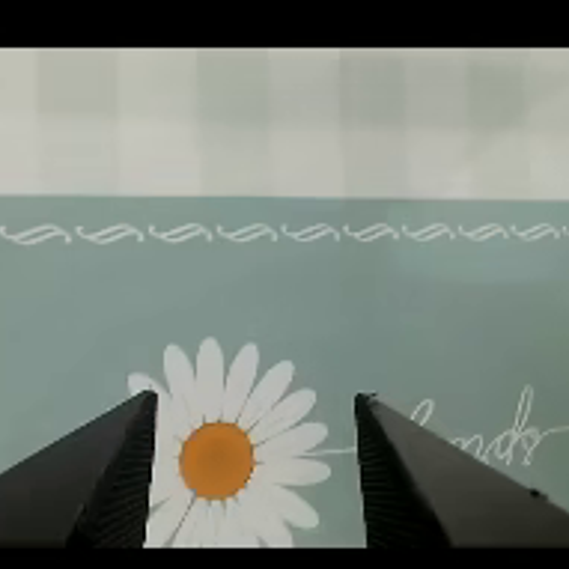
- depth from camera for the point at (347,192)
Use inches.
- 15.2 in
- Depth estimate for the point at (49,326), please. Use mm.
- 333 mm
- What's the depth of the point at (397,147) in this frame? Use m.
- 0.397 m
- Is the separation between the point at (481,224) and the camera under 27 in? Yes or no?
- Yes
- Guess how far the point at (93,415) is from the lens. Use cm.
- 33.5 cm
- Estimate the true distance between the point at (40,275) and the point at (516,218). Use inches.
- 10.4 in
